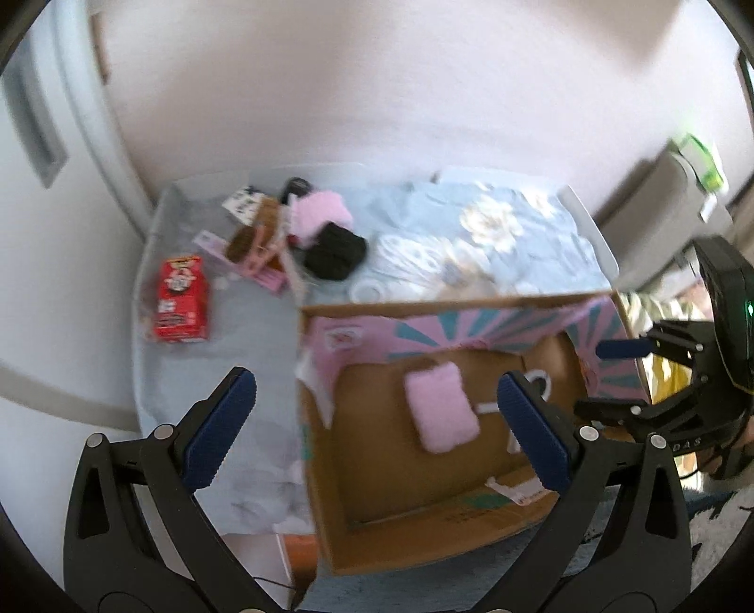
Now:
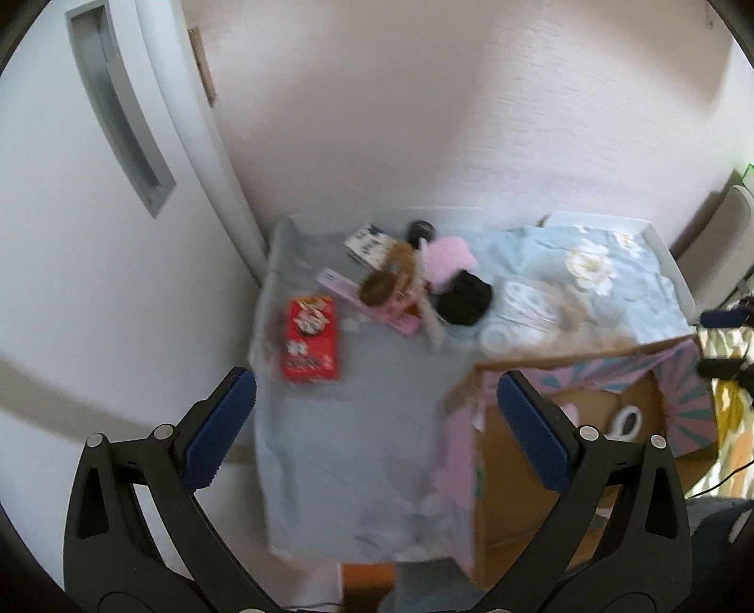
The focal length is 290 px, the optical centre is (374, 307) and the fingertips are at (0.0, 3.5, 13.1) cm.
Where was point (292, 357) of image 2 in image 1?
[162, 316]
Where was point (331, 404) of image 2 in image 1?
[200, 363]
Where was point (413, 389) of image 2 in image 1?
[276, 346]
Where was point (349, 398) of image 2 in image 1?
[216, 357]
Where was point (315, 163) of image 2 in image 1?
[194, 129]
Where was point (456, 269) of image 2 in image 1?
[323, 221]
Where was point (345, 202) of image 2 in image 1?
[224, 165]
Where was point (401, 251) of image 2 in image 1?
[266, 206]
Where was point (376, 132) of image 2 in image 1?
[248, 93]
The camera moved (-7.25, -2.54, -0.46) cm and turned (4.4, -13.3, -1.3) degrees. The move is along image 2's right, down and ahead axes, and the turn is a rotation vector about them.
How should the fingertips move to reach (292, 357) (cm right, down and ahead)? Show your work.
Same point in image 1: (162, 316)
Lens distortion: too large to triangulate
Depth by eye: about 29.4 cm
Right of the camera: about -8.6 cm
Down from the camera: about 5.2 cm
Offset = (right, down, depth) - fingertips = (-8.6, 5.2, 29.4) - (0.0, 3.5, 13.1) = (-8.6, 1.7, 16.3) cm
Between the fingers? no
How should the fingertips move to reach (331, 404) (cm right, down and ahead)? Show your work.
Same point in image 1: (200, 363)
Lens distortion: too large to triangulate
Depth by eye: about 29.0 cm
Right of the camera: about -4.5 cm
Down from the camera: about 10.1 cm
Offset = (right, down, depth) - fingertips = (-4.5, 10.1, 29.0) - (0.0, 3.5, 13.1) = (-4.5, 6.6, 15.9) cm
Between the fingers? no
